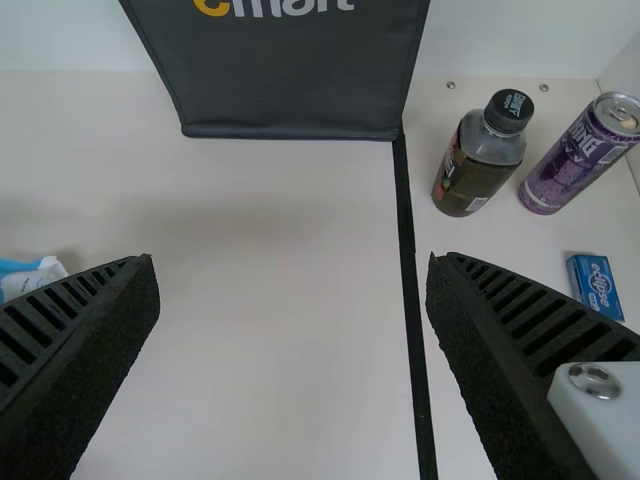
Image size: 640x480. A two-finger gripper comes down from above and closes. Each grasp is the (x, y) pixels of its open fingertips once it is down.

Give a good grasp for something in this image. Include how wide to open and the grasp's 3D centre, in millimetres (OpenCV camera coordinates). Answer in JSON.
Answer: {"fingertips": [[463, 108], [543, 137]], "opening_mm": 80, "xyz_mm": [177, -114, 379]}

